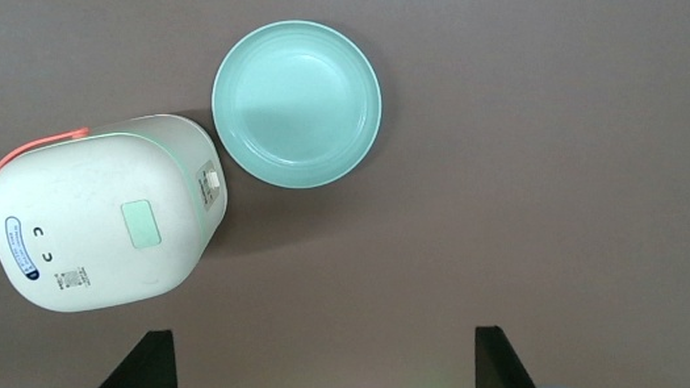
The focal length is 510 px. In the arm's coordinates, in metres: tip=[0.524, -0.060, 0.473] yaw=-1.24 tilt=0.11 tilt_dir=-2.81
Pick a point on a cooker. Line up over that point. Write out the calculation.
Cooker: at (100, 213)
Going straight down, the gripper lands at: (355, 101)
Gap right in the picture ~ -0.230 m
Gap up in the picture ~ -0.071 m
Picture right, in the arm's axes = (cos(yaw), sin(yaw)) = (cos(-1.24), sin(-1.24)) = (0.325, -0.946)
Picture up, in the arm's axes = (-sin(yaw), cos(yaw)) = (0.946, 0.325)
Move = gap right * picture right + gap up * picture up = -0.230 * (0.325, -0.946) + (-0.071) * (0.946, 0.325) = (-0.142, 0.195) m
Goal = tip + move = (0.524, -0.060) + (-0.142, 0.195) = (0.382, 0.135) m
Length of the move = sqrt((-0.142)**2 + 0.195**2) = 0.241 m
Lined up before the move (within 0.02 m)? 0.241 >= 0.02, so no
